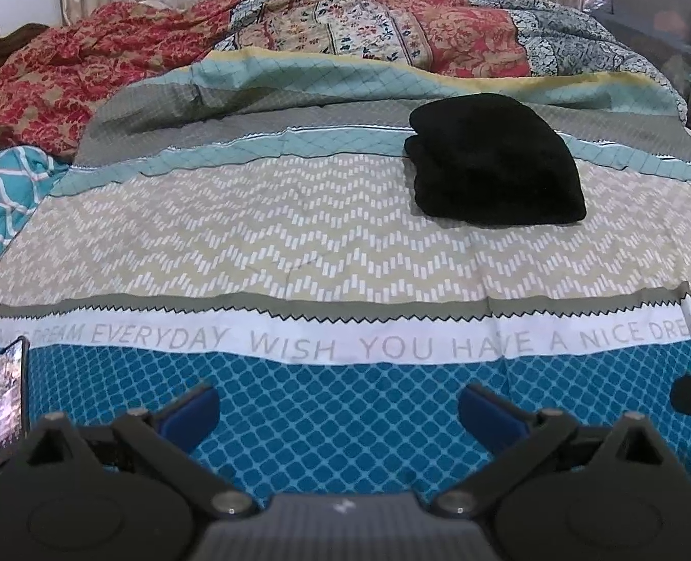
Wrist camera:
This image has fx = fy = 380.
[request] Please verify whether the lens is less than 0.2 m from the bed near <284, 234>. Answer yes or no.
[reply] no
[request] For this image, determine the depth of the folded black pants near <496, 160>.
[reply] approx. 0.364 m
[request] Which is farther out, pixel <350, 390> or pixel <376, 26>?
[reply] pixel <376, 26>
